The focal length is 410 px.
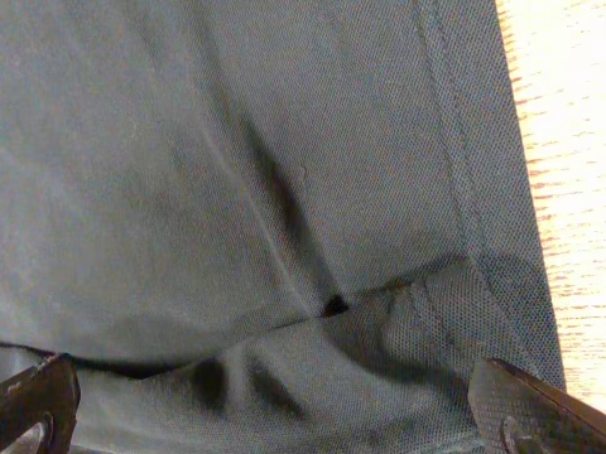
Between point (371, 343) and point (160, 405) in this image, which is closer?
point (371, 343)

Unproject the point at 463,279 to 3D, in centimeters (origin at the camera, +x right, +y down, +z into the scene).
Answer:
(4.8, 1.6, 12.3)

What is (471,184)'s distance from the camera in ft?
0.396

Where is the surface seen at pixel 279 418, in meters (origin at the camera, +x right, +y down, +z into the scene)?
(-0.009, 0.072, 0.155)

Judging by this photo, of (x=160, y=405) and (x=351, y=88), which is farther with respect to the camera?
(x=160, y=405)

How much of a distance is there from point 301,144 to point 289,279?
4.9cm

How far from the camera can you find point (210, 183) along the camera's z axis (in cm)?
15.6

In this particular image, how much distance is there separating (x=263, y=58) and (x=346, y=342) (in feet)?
0.330

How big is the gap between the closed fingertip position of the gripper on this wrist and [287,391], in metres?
0.064

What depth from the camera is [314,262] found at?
14.4 cm

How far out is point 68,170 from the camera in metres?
0.185

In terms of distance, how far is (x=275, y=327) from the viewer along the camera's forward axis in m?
0.156

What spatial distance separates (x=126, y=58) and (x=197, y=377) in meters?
0.135

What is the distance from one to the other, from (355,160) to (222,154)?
50mm

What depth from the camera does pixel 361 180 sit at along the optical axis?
133mm

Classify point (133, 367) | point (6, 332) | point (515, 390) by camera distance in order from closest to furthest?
1. point (515, 390)
2. point (133, 367)
3. point (6, 332)

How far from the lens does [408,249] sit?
13.1 cm

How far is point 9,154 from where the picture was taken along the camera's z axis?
0.657ft

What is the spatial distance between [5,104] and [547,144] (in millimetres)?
231

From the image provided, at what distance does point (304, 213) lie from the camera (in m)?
0.142

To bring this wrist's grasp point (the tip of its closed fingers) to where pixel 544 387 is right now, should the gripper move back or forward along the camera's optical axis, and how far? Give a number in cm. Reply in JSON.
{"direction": "back", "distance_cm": 1.7}

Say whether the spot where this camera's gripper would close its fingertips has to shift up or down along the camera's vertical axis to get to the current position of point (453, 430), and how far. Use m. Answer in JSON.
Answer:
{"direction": "down", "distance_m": 0.030}

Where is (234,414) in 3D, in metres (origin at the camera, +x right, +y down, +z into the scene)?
(-0.028, 0.075, 0.163)

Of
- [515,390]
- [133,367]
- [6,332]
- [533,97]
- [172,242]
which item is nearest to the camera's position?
[515,390]

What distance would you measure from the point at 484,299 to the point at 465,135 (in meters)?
0.048

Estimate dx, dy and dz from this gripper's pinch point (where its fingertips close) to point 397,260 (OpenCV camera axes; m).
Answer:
(0.035, -0.024, 0.038)

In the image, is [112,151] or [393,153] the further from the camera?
[112,151]
